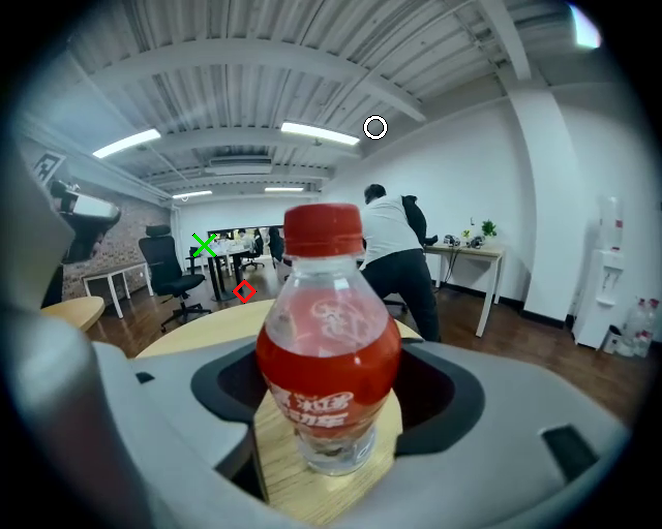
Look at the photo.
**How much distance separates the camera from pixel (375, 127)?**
246 centimetres

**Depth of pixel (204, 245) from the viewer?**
179 centimetres

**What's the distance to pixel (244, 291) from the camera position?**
248 centimetres

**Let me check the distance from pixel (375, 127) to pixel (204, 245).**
362 centimetres

